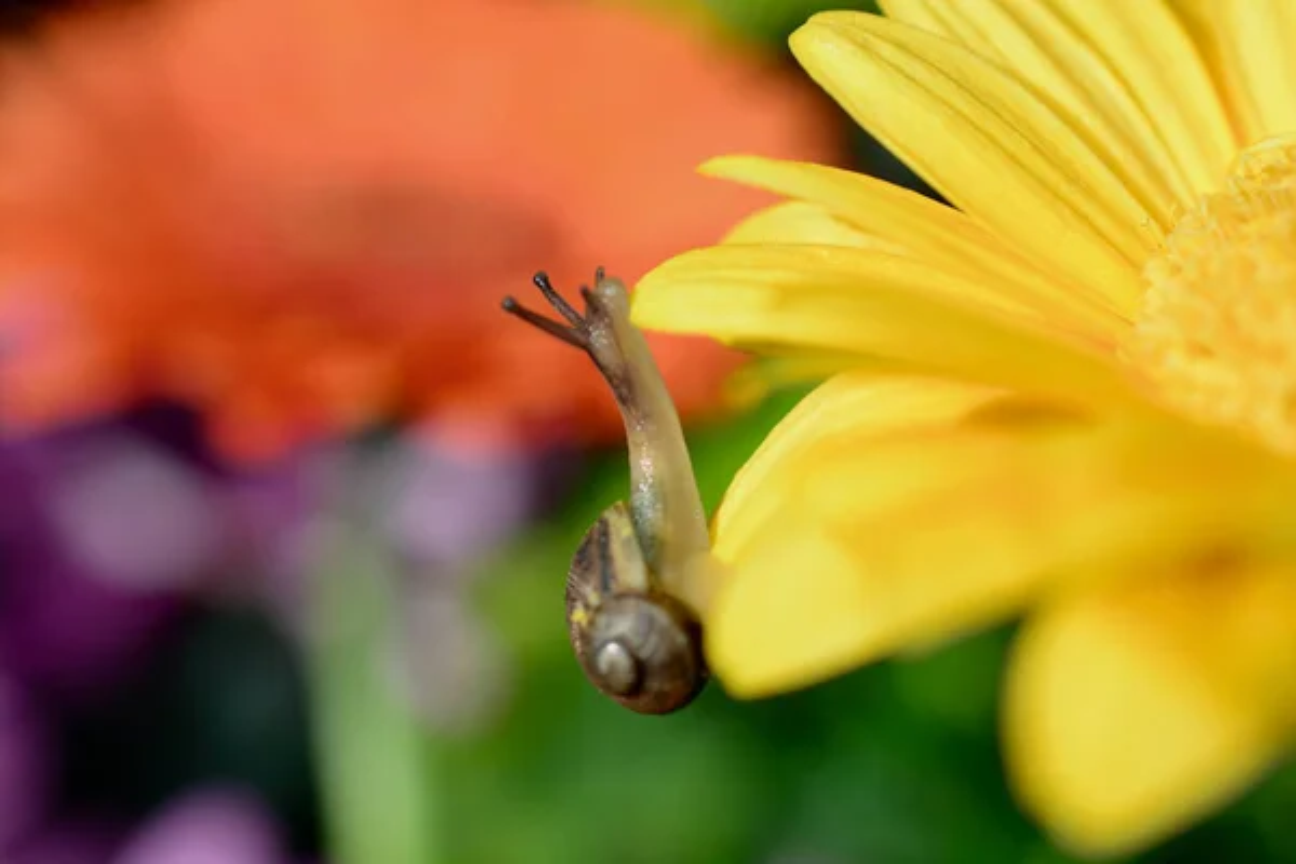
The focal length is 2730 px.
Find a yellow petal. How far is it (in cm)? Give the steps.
Pixel: (862, 316)
Endpoints: (651, 273), (1122, 376)
Apparent size = √((1122 - 651)² + (376 - 273)²) = 482 px
Physical size ≈ 2.0 cm
Depth = focal length · physical size / apparent size = 2730 · 2.0 / 482 = 11.3 cm
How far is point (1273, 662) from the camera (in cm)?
9.7
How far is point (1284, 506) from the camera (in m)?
0.103
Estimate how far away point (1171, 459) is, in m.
0.104
